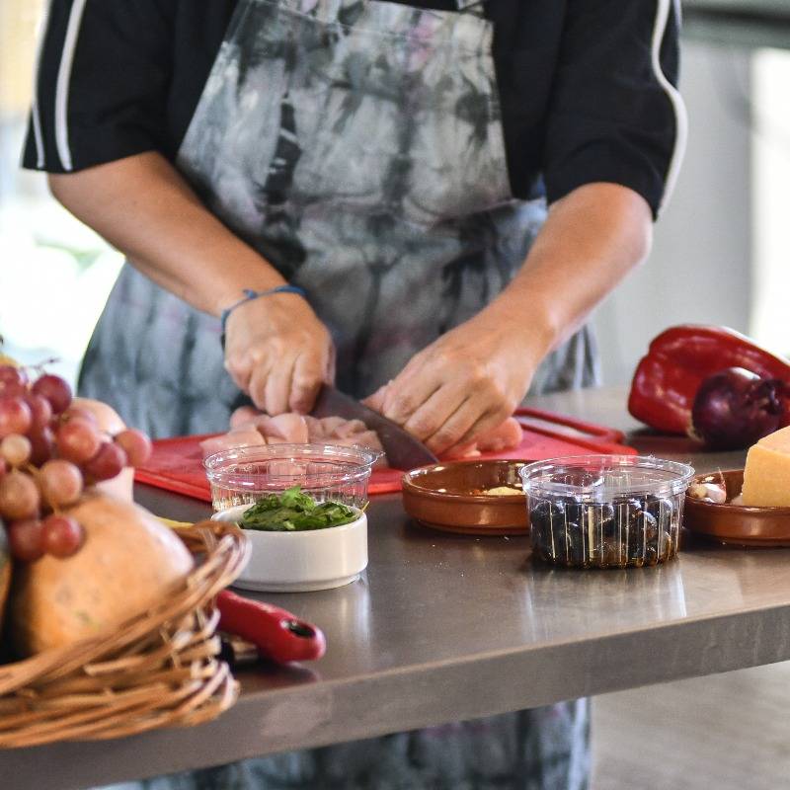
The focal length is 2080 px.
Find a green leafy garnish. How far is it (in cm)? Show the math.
Pixel: (295, 513)
Opposite edges: (242, 515), (358, 513)
Span in pixels = sqrt((358 - 242)^2 + (515 - 513)^2) = 116 px
Real span ≈ 7.8 cm
Distance = focal length * real span / span in pixels = 2080 * 7.8 / 116 = 139.9 cm
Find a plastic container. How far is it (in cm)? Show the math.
Pixel: (288, 472)
Opposite edges: (207, 476), (369, 470)
Span in pixels = sqrt((369 - 207)^2 + (476 - 470)^2) = 162 px
Real span ≈ 11.9 cm
Distance = focal length * real span / span in pixels = 2080 * 11.9 / 162 = 152.8 cm
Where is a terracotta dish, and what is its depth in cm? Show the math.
Pixel: (467, 498)
Opposite edges: (403, 491), (525, 504)
Span in pixels = sqrt((525 - 403)^2 + (504 - 491)^2) = 123 px
Real span ≈ 9.0 cm
Distance = focal length * real span / span in pixels = 2080 * 9.0 / 123 = 152.2 cm
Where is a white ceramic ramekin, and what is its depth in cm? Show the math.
Pixel: (302, 556)
Opposite edges: (251, 556), (365, 556)
Span in pixels = 365 - 251 = 114 px
Real span ≈ 7.5 cm
Distance = focal length * real span / span in pixels = 2080 * 7.5 / 114 = 136.8 cm
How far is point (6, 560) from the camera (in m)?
1.10
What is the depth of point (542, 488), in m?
1.42
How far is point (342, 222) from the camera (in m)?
2.02
